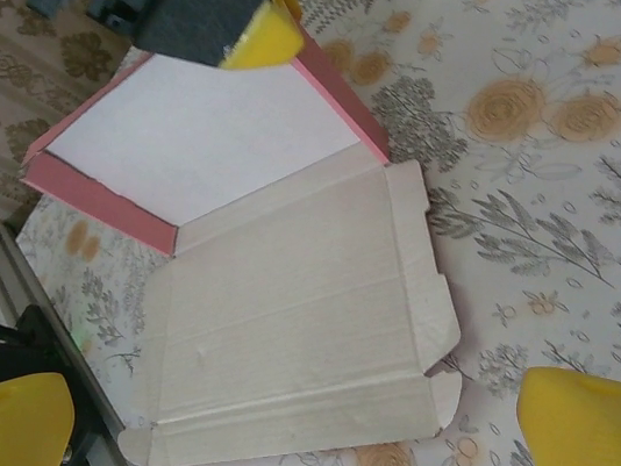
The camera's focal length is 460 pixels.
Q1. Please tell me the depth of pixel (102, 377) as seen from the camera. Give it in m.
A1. 0.372 m

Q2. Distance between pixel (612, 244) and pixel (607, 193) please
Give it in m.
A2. 0.025 m

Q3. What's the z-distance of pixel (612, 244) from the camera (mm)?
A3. 206 mm

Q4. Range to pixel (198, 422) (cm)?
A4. 29.4 cm

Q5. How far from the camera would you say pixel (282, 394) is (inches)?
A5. 10.2 in

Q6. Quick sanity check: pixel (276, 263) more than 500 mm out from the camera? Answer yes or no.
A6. no

